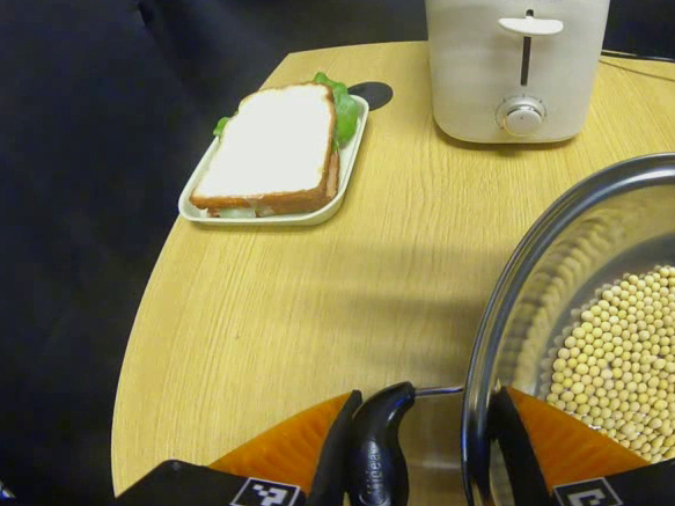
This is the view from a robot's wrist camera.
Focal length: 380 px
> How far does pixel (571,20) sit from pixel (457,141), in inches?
~5 in
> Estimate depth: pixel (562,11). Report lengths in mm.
131 mm, roughly.
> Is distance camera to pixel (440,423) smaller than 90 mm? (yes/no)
no
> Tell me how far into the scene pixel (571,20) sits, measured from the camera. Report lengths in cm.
Roughly 13 cm from the viewpoint.
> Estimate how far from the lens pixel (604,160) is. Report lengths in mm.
212 mm, roughly.
